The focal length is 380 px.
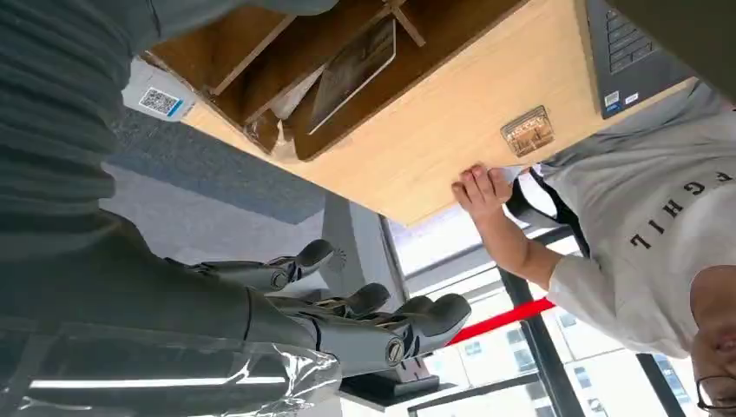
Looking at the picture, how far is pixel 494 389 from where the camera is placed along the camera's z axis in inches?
133.53

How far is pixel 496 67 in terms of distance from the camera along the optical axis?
15.08 inches

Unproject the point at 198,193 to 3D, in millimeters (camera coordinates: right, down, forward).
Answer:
(-777, -83, 1710)

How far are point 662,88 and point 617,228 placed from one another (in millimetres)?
370

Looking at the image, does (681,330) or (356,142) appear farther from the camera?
(681,330)

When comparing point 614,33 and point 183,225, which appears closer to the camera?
point 614,33

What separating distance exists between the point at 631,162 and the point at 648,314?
310mm

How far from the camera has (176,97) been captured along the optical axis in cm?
29.0

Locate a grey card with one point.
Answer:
(351,62)

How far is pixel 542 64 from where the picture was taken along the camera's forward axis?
1.309 feet

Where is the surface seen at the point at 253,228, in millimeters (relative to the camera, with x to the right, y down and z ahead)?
(-644, 98, 2111)

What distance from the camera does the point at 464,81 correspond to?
1.280 ft

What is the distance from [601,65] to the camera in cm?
40.7

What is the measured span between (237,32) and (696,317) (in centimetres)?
79.3

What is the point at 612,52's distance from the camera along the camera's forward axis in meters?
0.391

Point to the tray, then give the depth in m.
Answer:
[252,43], 0.184 m

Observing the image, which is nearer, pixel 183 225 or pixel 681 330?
pixel 681 330

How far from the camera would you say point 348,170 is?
19.02 inches

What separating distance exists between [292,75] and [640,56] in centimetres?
41.3
